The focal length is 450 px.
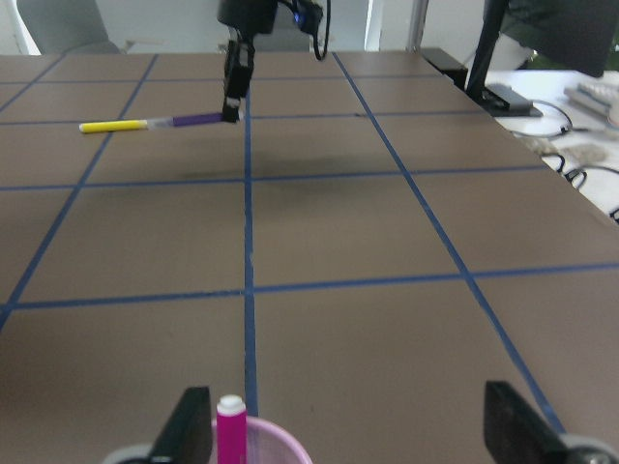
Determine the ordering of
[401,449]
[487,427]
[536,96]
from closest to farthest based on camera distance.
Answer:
[487,427]
[401,449]
[536,96]

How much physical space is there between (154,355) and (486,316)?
0.320 meters

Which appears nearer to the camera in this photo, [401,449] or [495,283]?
[401,449]

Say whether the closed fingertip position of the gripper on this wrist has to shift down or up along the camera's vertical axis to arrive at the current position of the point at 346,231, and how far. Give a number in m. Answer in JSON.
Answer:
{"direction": "up", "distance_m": 0.058}

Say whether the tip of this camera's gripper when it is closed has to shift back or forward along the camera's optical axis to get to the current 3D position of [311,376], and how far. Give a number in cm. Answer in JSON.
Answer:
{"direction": "forward", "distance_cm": 22.8}

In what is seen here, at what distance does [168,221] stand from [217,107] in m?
0.389

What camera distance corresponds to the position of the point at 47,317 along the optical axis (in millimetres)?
438

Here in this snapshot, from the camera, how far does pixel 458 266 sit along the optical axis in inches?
20.23

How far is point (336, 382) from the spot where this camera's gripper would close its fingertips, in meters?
0.235

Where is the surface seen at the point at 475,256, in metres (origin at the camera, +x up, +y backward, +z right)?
(-0.029, -0.525, 0.191)

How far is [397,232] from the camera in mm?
561

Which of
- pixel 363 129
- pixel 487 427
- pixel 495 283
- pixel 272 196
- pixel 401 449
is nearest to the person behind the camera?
pixel 487 427

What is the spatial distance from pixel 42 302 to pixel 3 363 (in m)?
0.077

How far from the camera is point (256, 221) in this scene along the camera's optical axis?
0.576 m

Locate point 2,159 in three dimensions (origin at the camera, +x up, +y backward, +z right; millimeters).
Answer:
(112, -694, -479)

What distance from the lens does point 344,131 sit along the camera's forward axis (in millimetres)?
804

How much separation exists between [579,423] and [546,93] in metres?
1.092

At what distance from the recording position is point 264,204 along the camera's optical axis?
1.994 feet

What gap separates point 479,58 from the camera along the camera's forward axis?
3.553 feet

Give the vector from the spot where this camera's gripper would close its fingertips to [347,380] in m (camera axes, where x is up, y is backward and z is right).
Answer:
(-0.070, -0.226, 0.019)

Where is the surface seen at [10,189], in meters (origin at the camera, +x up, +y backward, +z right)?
(0.059, -0.625, -0.421)

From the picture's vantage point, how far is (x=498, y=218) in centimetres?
59.0

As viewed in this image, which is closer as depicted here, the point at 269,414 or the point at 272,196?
the point at 269,414

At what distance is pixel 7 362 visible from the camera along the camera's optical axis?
1.291 ft

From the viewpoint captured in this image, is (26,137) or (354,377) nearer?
(354,377)

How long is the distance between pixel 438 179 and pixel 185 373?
18.07 inches

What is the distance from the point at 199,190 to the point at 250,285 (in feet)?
0.700
